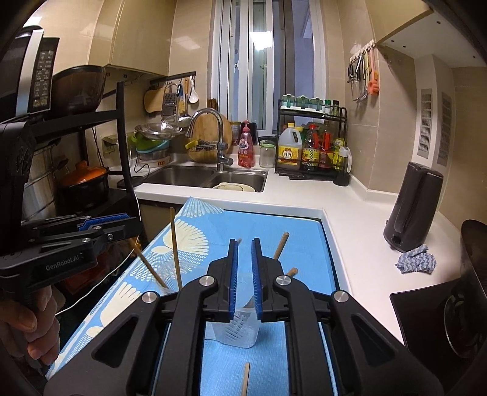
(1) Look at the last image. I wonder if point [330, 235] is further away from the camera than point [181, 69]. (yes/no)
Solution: No.
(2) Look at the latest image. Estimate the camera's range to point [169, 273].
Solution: Looks like 40.5 cm.
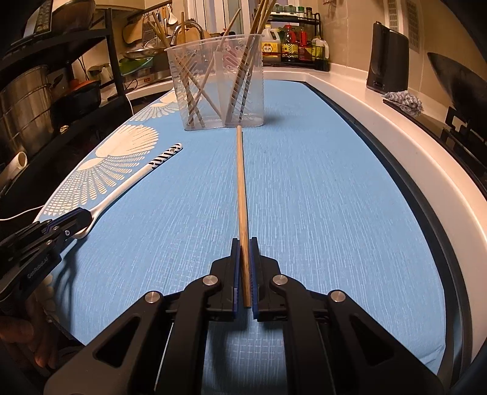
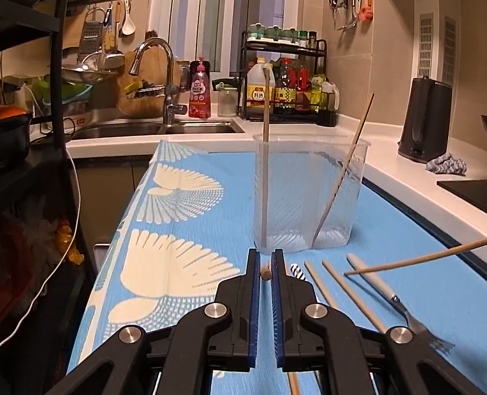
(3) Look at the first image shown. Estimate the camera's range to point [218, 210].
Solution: I'd say 67.0 cm.
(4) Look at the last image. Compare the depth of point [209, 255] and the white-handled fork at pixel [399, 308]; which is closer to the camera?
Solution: Looks like the white-handled fork at pixel [399, 308].
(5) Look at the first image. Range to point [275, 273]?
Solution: Its depth is about 8.7 cm.
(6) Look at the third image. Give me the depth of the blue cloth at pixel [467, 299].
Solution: Approximately 24.5 cm.
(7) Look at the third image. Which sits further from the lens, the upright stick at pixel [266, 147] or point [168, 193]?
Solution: Point [168, 193], it's more distant.
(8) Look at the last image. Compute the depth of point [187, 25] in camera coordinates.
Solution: Point [187, 25] sits about 118.6 cm away.
